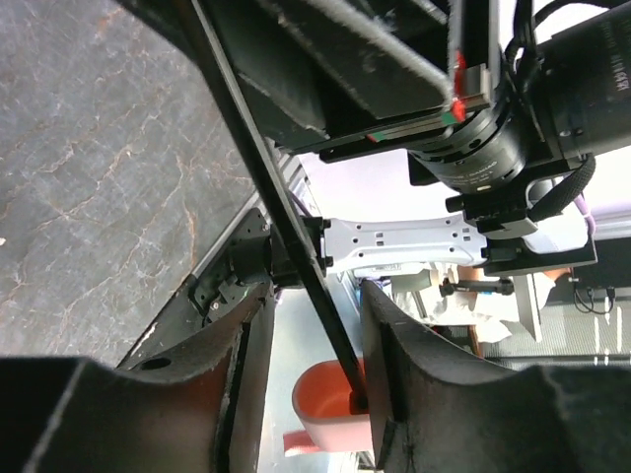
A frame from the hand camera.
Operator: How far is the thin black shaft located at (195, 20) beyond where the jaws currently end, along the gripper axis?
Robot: Still 1.0 centimetres.
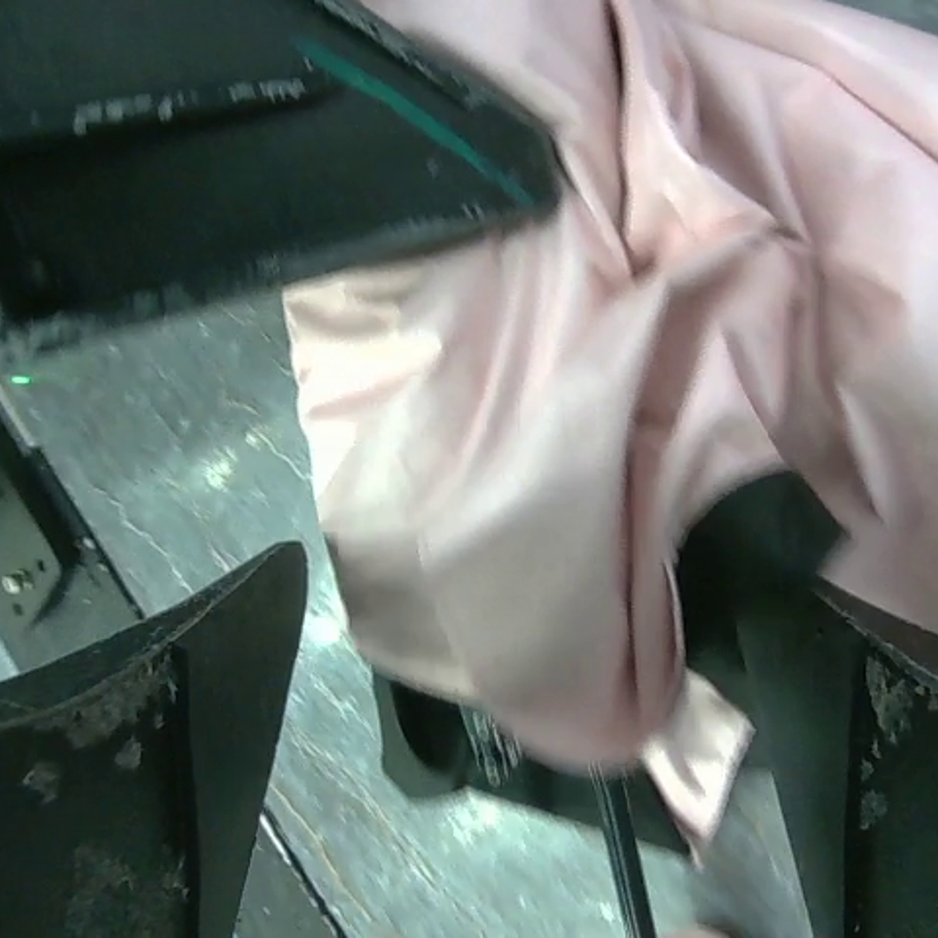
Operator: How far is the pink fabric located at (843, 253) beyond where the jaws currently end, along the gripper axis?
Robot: Still 2.6 centimetres.
